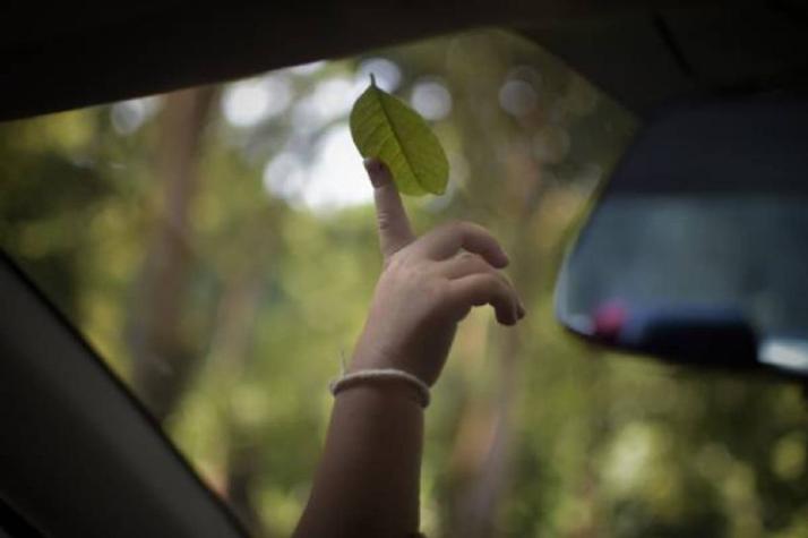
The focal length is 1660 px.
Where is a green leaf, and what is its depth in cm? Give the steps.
Location: (398, 142)
Edge pixels: (360, 95), (443, 193)
Size in the image = √((443 - 360)² + (193 - 95)²) = 128 px
Physical size ≈ 6.3 cm
Depth = focal length · physical size / size in the image = 1660 · 6.3 / 128 = 81.7 cm
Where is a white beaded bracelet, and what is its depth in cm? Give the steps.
Location: (380, 377)
Edge pixels: (331, 382), (428, 387)
Size in the image = √((428 - 331)² + (387 - 382)²) = 97 px
Physical size ≈ 4.7 cm
Depth = focal length · physical size / size in the image = 1660 · 4.7 / 97 = 80.4 cm
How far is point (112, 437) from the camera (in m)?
0.929
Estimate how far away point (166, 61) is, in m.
0.913
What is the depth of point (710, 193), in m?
0.958
